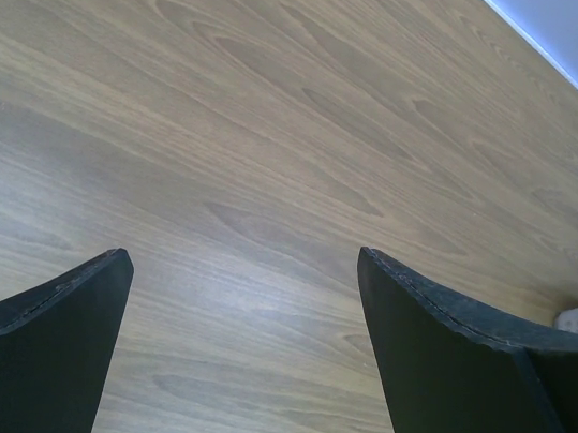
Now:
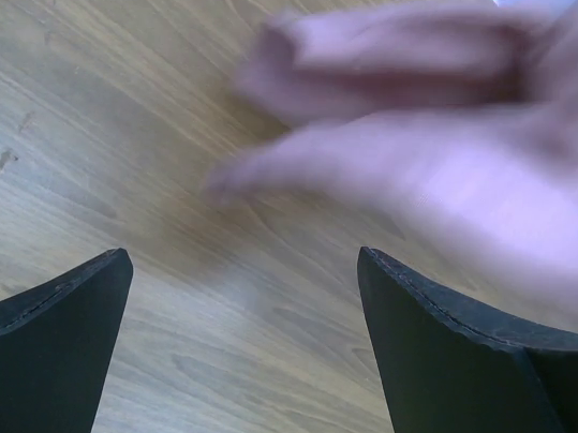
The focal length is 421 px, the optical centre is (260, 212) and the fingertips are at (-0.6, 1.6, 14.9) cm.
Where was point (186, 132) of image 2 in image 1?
[130, 148]
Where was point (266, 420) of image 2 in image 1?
[263, 424]
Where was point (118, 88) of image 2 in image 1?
[50, 116]
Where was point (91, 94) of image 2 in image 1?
[22, 128]
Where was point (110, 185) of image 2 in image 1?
[58, 217]
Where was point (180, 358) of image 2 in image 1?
[163, 378]
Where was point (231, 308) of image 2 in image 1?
[207, 318]
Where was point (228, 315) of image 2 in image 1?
[206, 326]
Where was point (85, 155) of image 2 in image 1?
[26, 191]
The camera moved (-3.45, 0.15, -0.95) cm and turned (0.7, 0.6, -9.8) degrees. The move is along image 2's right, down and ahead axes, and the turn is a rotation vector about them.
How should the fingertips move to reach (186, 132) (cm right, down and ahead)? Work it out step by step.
Same point in image 1: (130, 148)
Lens distortion: small
Corrected for the turn = (130, 148) rotated by (-0.7, -0.6, 9.8) degrees = (138, 131)
Shift in x = 138 - 186 = -48 px
Pixels from centre = 138 - 260 = -122 px
Depth = (focal length · move right - pixels from centre · move ahead) / shift = (421 · (-3.45) - (-122) · (-0.95)) / (-48) = (-1452.45 - 115.9) / (-48) = -1568.35 / (-48) = 32.7 cm
Right of the camera = (x - centre x) · depth / focal length = (186 - 260) · 32.7 / 421 = -5.7 cm
Down from the camera = (y - centre y) · depth / focal length = (132 - 212) · 32.7 / 421 = -6.2 cm
From the fingertips = (right, down, depth) - fingertips = (-5.7, -6.2, 32.7) - (-0.6, 1.6, 14.9) = (-5.1, -7.8, 17.8) cm
Would closing now pinch that exact spot? no
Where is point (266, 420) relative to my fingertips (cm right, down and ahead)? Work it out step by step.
Same point in image 1: (263, 424)
Lens distortion: small
Corrected for the turn = (263, 424) rotated by (-0.7, -0.6, 9.8) degrees = (222, 428)
Shift in x = 222 - 266 = -44 px
Pixels from centre = 222 - 260 = -38 px
Depth = (focal length · move right - pixels from centre · move ahead) / shift = (421 · (-3.45) - (-38) · (-0.95)) / (-44) = (-1452.45 - 36.1) / (-44) = -1488.55 / (-44) = 33.8 cm
Right of the camera ≈ 0.5 cm
Down from the camera ≈ 16.9 cm
From the fingertips = (right, down, depth) - fingertips = (0.5, 16.9, 33.8) - (-0.6, 1.6, 14.9) = (1.1, 15.3, 18.9) cm
Would closing now pinch that exact spot? no
